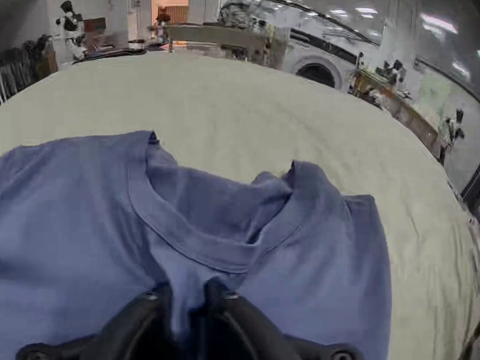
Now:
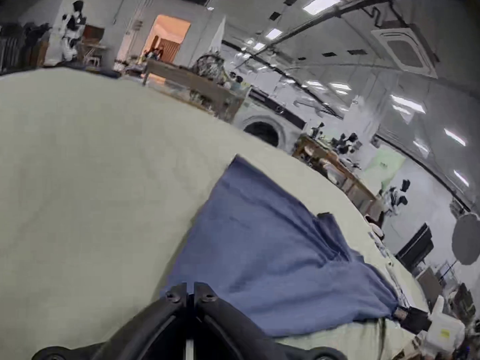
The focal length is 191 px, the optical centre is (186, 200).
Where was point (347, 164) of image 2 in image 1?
[400, 95]
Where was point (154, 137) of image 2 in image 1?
[239, 111]
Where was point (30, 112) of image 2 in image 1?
[53, 127]
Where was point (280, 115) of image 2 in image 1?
[330, 53]
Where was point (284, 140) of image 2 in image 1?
[340, 80]
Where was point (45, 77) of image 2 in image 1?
[64, 76]
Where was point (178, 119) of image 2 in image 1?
[242, 79]
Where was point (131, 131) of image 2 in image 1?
[207, 110]
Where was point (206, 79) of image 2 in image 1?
[236, 29]
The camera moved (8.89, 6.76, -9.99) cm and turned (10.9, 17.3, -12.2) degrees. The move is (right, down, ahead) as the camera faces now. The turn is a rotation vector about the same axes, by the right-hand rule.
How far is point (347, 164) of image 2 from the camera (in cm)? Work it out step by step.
In image 1: (400, 95)
Lens distortion: too large to triangulate
Estimated depth ≈ 335.9 cm
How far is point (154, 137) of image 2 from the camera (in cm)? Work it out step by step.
In image 1: (239, 111)
Lens distortion: too large to triangulate
Estimated depth ≈ 40.6 cm
